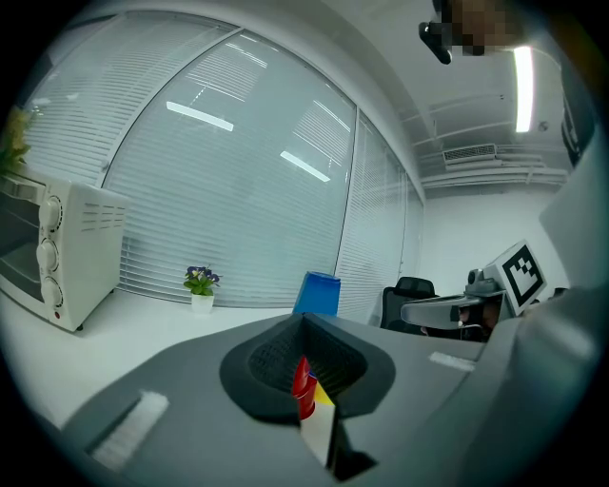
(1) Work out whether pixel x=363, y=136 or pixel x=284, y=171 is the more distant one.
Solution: pixel x=363, y=136
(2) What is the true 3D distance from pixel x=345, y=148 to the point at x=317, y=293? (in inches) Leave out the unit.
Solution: 39.3
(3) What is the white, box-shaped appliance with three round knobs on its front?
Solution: A toaster oven
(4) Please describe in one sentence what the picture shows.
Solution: A fisheye view from a gripper shows a white surface with a toaster oven and a small potted plant in front of windows with blinds, with a black chair in the background.
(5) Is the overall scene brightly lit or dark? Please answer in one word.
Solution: Bright
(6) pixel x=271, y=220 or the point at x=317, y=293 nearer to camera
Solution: point at x=317, y=293
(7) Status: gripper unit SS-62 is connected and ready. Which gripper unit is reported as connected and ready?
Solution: Unit SS-62
